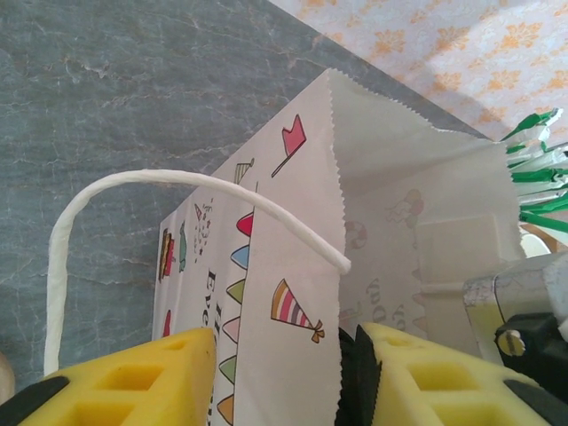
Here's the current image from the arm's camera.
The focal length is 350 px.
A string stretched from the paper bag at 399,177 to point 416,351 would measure 14 centimeters.
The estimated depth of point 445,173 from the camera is 19 centimeters.
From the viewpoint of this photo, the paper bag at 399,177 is 20 centimeters away.
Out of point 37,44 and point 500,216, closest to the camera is point 500,216.
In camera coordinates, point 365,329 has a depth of 8 centimeters.
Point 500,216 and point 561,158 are 24 centimeters apart.
